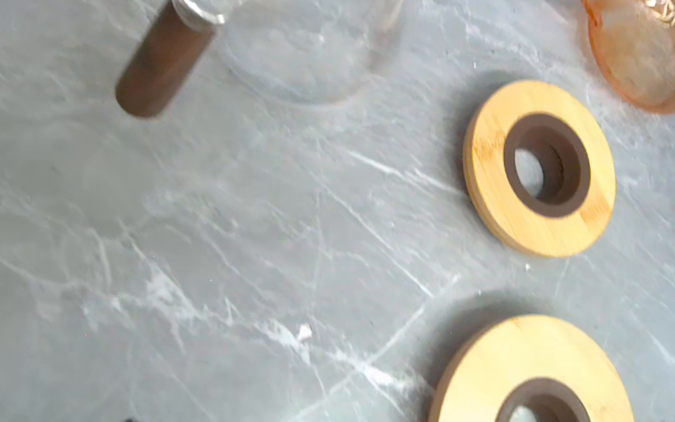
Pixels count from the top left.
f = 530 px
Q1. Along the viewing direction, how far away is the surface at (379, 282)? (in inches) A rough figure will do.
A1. Around 11 inches.

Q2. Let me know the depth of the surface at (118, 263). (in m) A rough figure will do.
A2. That's 0.27 metres.

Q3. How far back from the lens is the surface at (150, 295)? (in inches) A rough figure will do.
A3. 10 inches or so.

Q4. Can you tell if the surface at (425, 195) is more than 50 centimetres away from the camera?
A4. No.

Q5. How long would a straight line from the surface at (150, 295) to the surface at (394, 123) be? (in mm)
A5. 150 millimetres

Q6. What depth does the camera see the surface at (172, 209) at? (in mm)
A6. It's 274 millimetres away.

